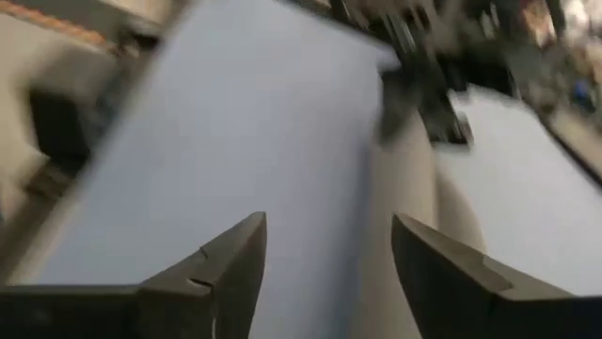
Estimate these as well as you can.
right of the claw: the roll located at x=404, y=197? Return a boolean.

true

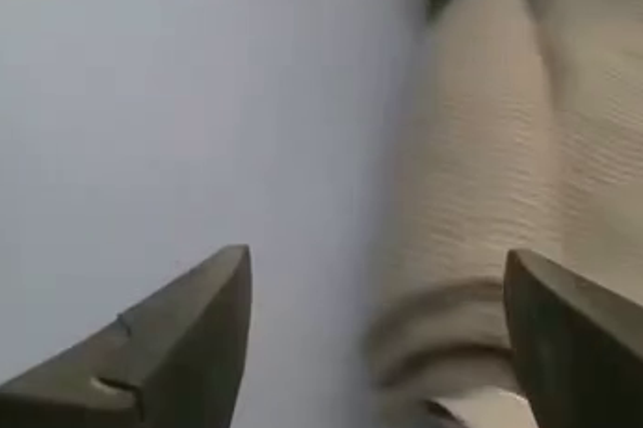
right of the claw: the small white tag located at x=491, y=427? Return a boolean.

true

